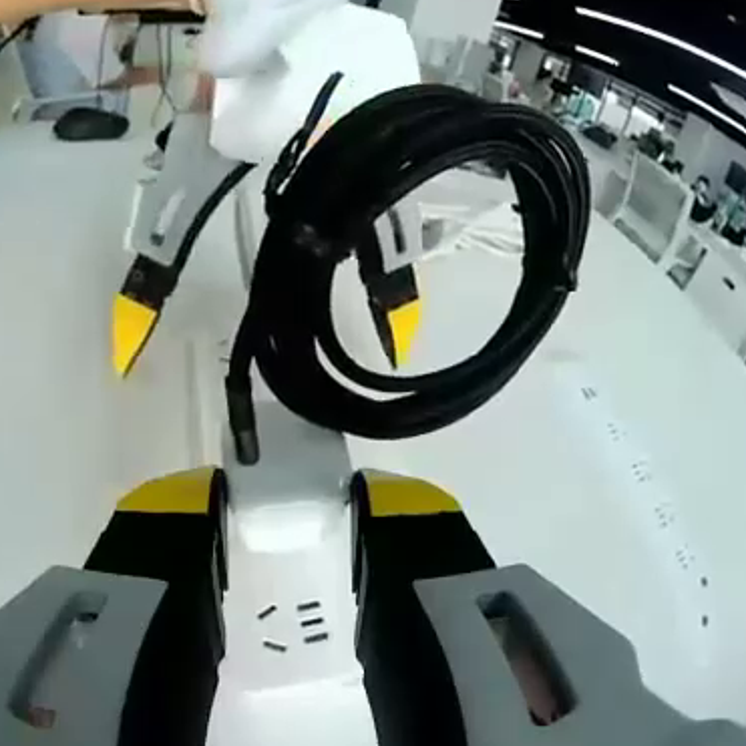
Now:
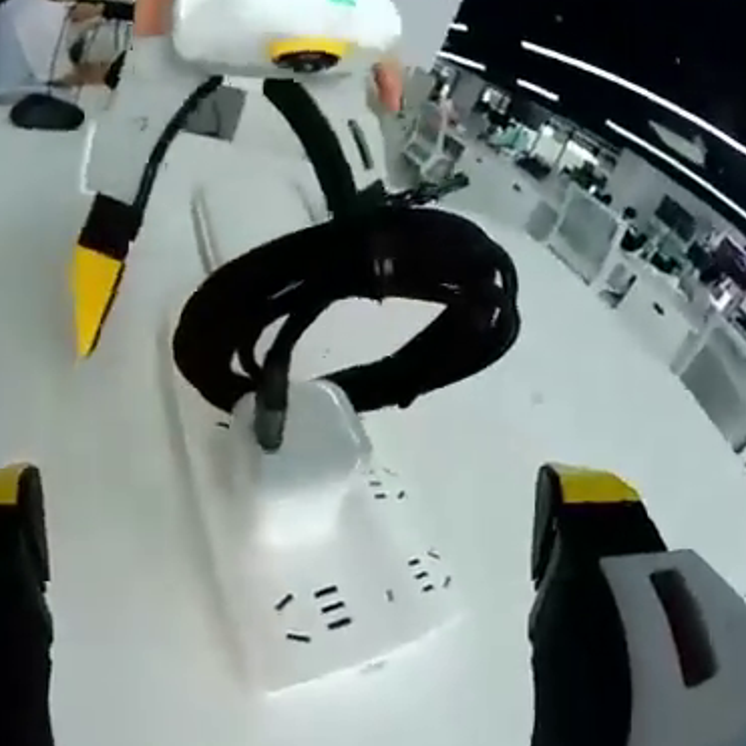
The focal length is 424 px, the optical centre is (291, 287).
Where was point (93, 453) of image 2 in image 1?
[131, 461]
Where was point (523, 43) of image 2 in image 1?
[577, 8]
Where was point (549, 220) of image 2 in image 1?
[619, 191]
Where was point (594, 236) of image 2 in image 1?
[663, 207]
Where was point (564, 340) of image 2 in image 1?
[626, 327]
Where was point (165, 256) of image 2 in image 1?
[210, 263]
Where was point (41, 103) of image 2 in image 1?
[85, 118]
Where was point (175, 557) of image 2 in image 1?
hidden
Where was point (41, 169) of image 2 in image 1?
[88, 184]
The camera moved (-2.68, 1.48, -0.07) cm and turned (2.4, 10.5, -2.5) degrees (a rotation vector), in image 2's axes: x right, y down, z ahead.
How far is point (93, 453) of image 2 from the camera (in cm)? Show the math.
In image 1: (131, 461)
Lens distortion: too large to triangulate
Estimated depth ~ 16.7 cm
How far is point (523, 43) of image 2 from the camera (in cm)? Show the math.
In image 1: (577, 8)
Lens distortion: too large to triangulate
Estimated depth ~ 378.2 cm
